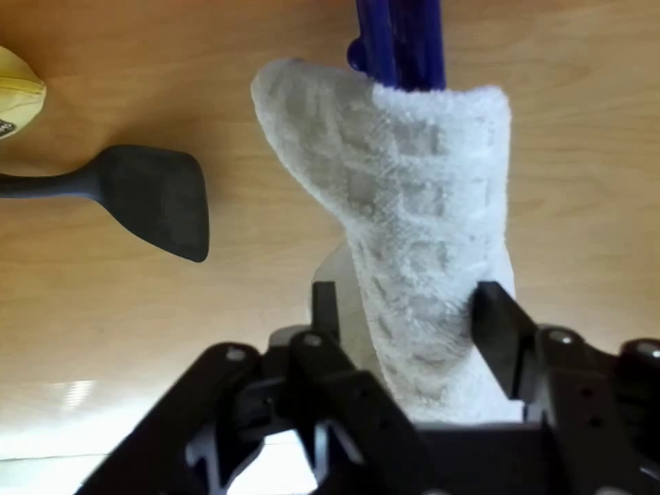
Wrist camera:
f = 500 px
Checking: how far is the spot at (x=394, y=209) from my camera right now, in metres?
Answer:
Close to 0.152 metres.
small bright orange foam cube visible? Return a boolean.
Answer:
false
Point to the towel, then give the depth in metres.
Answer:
(x=423, y=200), 0.149 metres
